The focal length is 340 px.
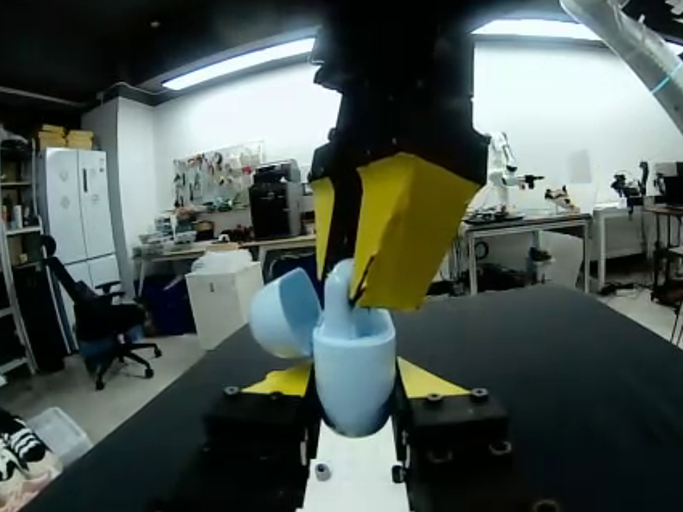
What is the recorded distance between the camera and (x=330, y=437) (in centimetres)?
29.0

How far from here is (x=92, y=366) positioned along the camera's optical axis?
80.18 inches

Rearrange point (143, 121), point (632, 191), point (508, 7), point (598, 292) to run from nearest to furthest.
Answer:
point (508, 7)
point (632, 191)
point (598, 292)
point (143, 121)

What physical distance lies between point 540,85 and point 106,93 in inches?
186.13

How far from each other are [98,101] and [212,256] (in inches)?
108.19

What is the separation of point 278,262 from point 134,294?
1.71m

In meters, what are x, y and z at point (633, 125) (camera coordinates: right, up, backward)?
(3.142, 1.356, -2.430)

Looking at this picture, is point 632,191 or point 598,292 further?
point 598,292

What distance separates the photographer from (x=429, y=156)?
0.225 feet

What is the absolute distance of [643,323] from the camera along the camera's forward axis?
62.41 inches

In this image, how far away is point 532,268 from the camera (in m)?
2.63

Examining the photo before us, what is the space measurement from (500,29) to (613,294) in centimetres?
259.2

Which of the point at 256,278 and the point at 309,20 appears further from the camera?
the point at 309,20

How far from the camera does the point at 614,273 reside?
266.7 centimetres

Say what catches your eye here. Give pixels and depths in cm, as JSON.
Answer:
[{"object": "case", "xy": [357, 349], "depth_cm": 9.1}]

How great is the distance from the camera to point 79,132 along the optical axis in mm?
2563

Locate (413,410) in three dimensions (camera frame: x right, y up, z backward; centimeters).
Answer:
(1.9, -4.3, -8.5)

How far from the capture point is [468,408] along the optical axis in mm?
81
